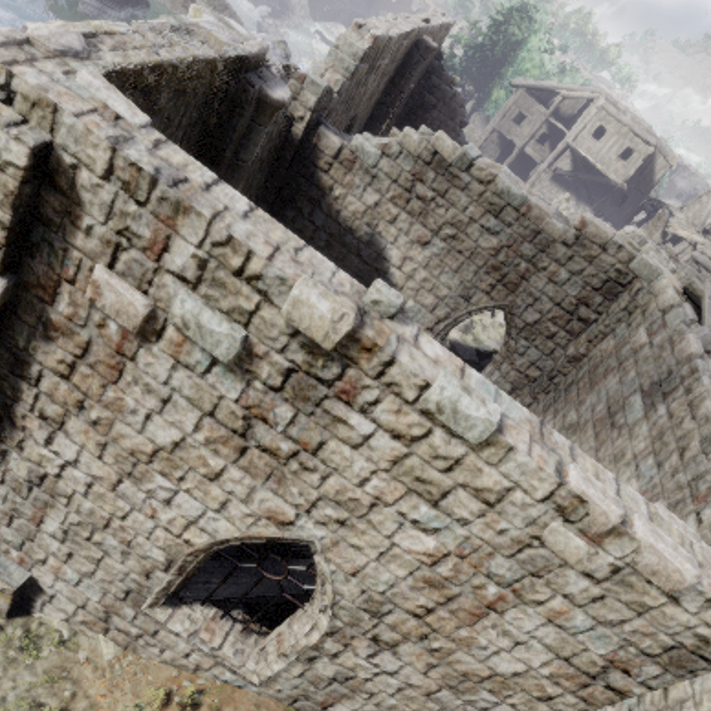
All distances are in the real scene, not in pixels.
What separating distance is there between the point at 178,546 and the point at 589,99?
4844cm

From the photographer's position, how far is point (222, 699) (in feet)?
28.3

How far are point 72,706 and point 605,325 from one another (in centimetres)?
1314

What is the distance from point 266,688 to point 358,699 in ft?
4.78

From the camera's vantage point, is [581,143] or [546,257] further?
[581,143]

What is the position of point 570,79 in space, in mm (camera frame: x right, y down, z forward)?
(27341, -34646, 77127)

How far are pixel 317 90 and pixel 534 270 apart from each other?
6500 millimetres

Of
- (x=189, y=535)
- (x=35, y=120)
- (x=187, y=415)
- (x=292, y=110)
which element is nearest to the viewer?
(x=35, y=120)

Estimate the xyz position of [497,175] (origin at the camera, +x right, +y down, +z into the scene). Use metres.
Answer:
(3.23, -4.04, 13.64)

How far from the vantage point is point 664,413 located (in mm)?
10281

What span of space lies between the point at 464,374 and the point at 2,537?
24.2 ft

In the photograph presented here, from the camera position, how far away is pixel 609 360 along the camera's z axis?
1341cm

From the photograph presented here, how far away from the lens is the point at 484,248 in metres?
14.5

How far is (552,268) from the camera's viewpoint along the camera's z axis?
14.3 meters

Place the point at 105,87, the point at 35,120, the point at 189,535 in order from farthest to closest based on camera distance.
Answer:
the point at 189,535
the point at 105,87
the point at 35,120

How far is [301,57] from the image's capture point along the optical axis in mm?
66786

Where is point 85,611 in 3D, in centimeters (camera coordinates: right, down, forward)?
(-423, 402, 891)

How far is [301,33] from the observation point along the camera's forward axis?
72.8 metres

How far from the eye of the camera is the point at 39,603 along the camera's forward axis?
920cm

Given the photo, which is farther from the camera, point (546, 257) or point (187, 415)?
point (546, 257)

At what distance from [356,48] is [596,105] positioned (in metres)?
31.3

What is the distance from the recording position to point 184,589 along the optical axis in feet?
28.1

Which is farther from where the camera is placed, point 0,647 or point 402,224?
point 402,224
